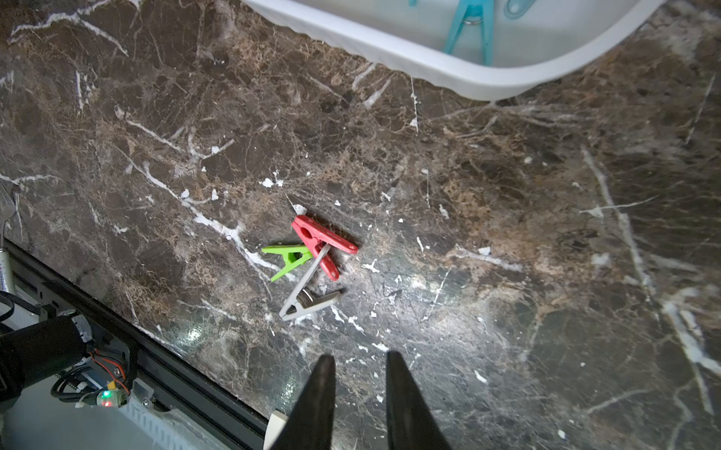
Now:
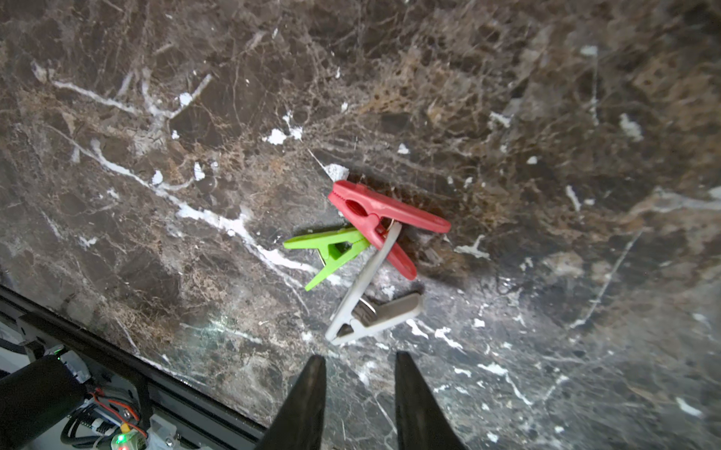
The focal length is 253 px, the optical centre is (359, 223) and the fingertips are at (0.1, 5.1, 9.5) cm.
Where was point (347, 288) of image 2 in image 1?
[297, 283]
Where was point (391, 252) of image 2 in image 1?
[323, 262]
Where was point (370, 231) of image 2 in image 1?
[312, 247]
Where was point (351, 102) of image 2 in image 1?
[312, 172]
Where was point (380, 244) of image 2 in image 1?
[316, 256]
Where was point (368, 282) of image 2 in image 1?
[307, 279]
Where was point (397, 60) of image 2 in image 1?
[338, 156]
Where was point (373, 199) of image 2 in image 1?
[316, 229]
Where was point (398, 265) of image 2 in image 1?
[326, 270]
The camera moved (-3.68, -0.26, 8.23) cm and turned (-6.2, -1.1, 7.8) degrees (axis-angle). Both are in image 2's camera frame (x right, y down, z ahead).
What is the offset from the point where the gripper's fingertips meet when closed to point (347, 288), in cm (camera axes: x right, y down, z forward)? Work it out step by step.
Match in image 1: (297, 283)
Lens distortion: small
Without the rotation = (297, 283) rotated by (6.2, 1.1, -7.8) degrees = (310, 262)
Disparity in x = 310 - 347 = -37 px
Pixels from centre = 310 - 359 = -49 px
Depth = (focal length * move right - pixels from centre * move ahead) / disparity = (253 * (-3.68) - (-49) * 8.23) / (-37) = (-931.04 - (-403.27)) / (-37) = -527.77 / (-37) = 14.3 cm
Right of the camera: about -0.7 cm
Down from the camera: about 3.5 cm
From the fingertips = (right, down, depth) - fingertips = (-0.7, 3.5, 14.3) - (0.1, 5.1, 9.5) = (-0.8, -1.6, 4.8) cm
Between the fingers? no
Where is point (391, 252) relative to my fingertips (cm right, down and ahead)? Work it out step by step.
Match in image 1: (323, 262)
Lens distortion: small
Without the rotation = (323, 262) rotated by (6.2, 1.1, -7.8) degrees = (332, 238)
Disparity in x = 332 - 391 = -59 px
Pixels from centre = 332 - 359 = -27 px
Depth = (focal length * move right - pixels from centre * move ahead) / disparity = (253 * (-3.68) - (-27) * 8.23) / (-59) = (-931.04 - (-222.21)) / (-59) = -708.83 / (-59) = 12.0 cm
Right of the camera = (x - centre x) * depth / focal length = (391 - 359) * 12.0 / 253 = 1.5 cm
Down from the camera = (y - centre y) * depth / focal length = (252 - 223) * 12.0 / 253 = 1.4 cm
From the fingertips = (right, down, depth) - fingertips = (1.5, 1.4, 12.0) - (0.1, 5.1, 9.5) = (1.4, -3.7, 2.5) cm
Between the fingers? no
